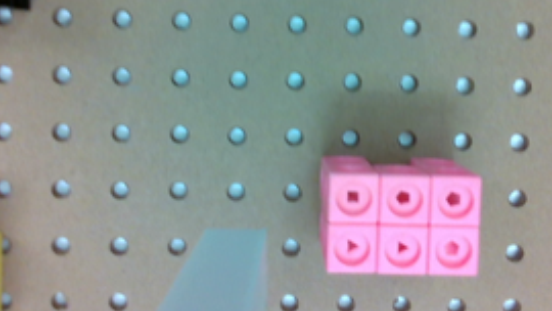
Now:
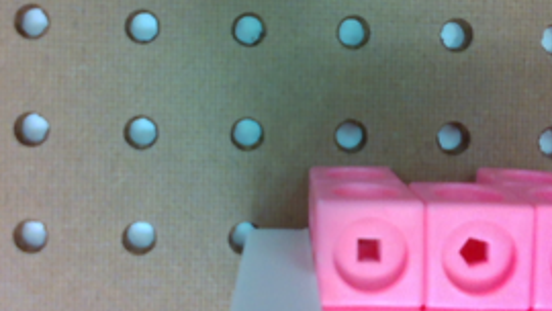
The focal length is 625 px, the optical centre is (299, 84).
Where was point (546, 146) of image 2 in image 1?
[458, 143]
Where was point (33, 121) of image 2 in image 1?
[181, 130]
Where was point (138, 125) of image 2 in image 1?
[234, 131]
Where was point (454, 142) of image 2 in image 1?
[408, 141]
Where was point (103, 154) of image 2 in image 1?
[217, 148]
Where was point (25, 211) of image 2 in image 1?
[175, 178]
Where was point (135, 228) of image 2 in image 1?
[233, 186]
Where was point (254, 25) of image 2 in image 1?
[298, 78]
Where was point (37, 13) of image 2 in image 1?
[182, 73]
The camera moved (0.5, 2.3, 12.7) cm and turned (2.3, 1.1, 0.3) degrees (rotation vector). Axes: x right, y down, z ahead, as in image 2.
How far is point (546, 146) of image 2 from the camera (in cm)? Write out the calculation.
In image 1: (458, 143)
Lens distortion: small
Corrected for the turn = (458, 143) rotated by (-2.3, -1.1, -0.3) degrees = (446, 167)
Parallax in x = 446 − 546 = -100 px
Pixels from centre = 446 − 299 = 147 px
Depth = (focal length × move right − pixels from centre × move ahead) / parallax = (625 × 0.5 − 147 × 12.7) / (-100) = (312.5 − 1866.9) / (-100) = -1554.4 / (-100) = 15.5 cm
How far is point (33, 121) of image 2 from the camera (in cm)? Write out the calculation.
In image 1: (181, 130)
Lens distortion: small
Corrected for the turn = (181, 130) rotated by (-2.3, -1.1, -0.3) degrees = (168, 156)
Parallax in x = 168 − 33 = 135 px
Pixels from centre = 168 − 299 = -131 px
Depth = (focal length × move right − pixels from centre × move ahead) / parallax = (625 × 0.5 − (-131) × 12.7) / 135 = (312.5 − (-1663.7)) / 135 = 1976.2 / 135 = 14.6 cm
